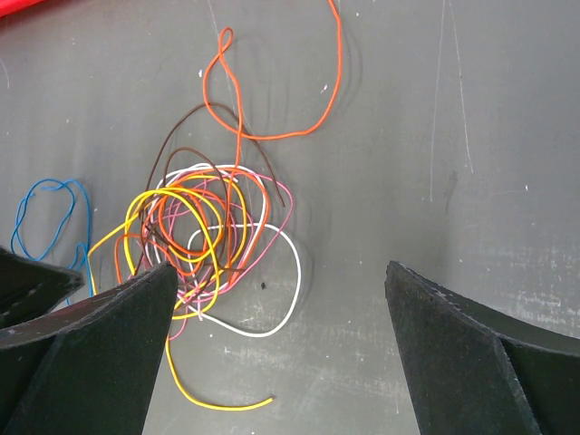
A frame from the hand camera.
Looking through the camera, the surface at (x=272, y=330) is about 24.7 cm away.
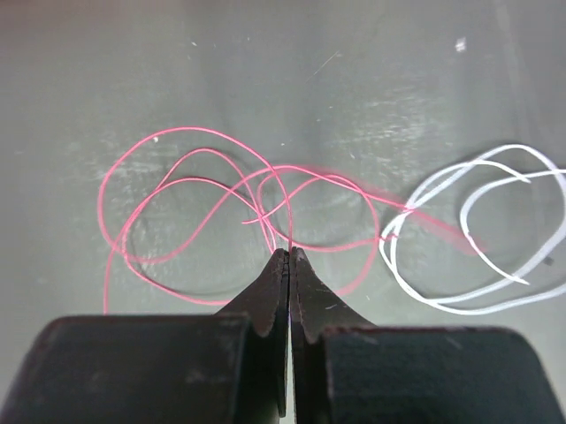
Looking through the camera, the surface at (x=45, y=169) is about 18.3 cm away.
